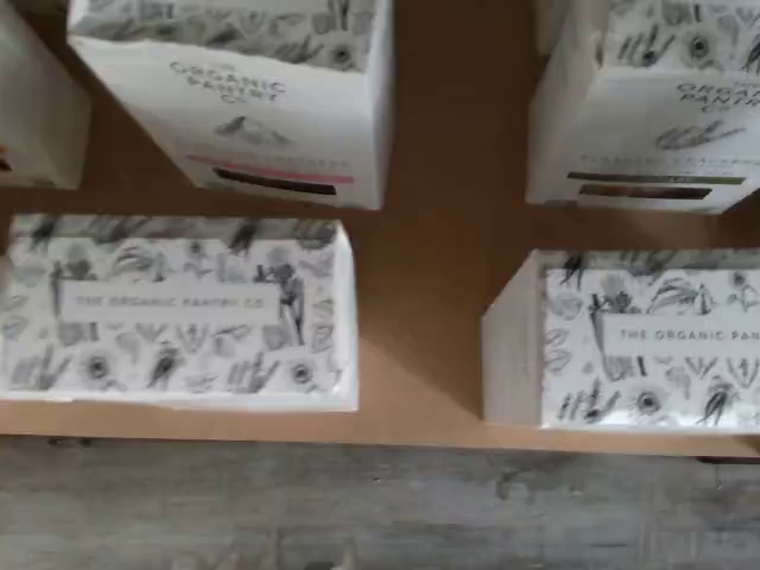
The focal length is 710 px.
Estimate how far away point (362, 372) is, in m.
0.433
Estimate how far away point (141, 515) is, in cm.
48.3
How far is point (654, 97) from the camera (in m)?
0.303
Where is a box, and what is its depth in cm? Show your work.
Location: (164, 311)
Endpoints: (178, 405), (181, 219)
Apparent size = sqrt((181 - 178)**2 + (405 - 219)**2) = 186 px
Physical size ~ 6.7 cm
Depth = focal length * physical size / apparent size = 710 * 6.7 / 186 = 25.6 cm
